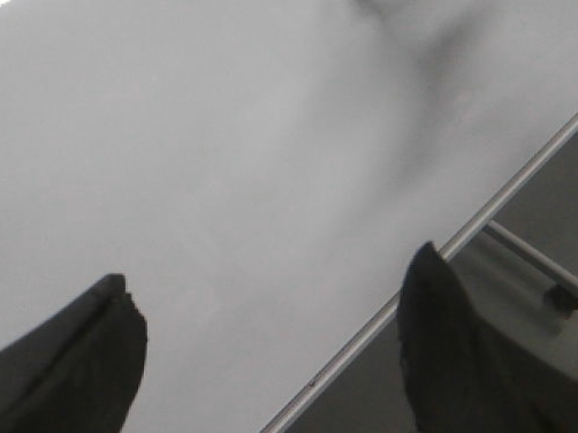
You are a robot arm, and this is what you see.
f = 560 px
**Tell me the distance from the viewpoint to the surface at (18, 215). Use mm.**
311 mm

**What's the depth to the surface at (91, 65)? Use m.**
0.315 m

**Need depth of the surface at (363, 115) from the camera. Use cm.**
44.1 cm

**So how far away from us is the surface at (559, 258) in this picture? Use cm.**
131.4 cm

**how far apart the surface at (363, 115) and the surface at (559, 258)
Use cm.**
104.7 cm

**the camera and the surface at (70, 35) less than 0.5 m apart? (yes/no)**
yes

